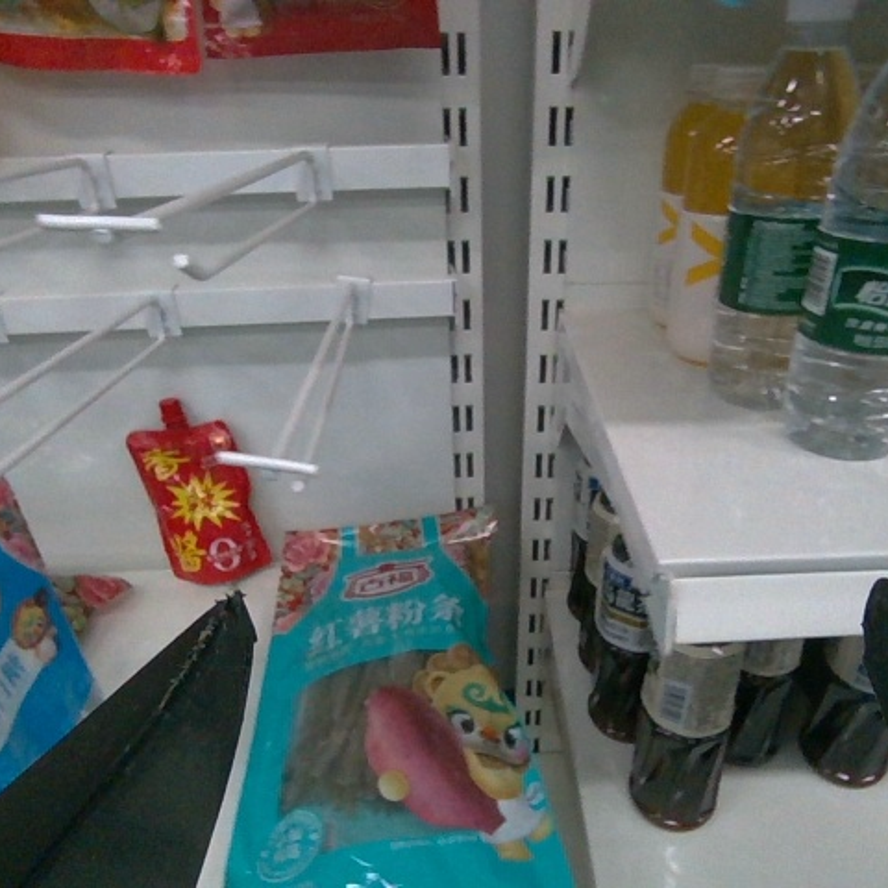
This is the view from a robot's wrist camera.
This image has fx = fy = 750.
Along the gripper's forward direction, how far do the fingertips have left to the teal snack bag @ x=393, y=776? Roughly 22.3 centimetres ahead of the tips.
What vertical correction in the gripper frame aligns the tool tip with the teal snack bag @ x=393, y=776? Go 33.1 centimetres down.
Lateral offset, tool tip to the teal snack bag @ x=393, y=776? 6.3 centimetres left, approximately.
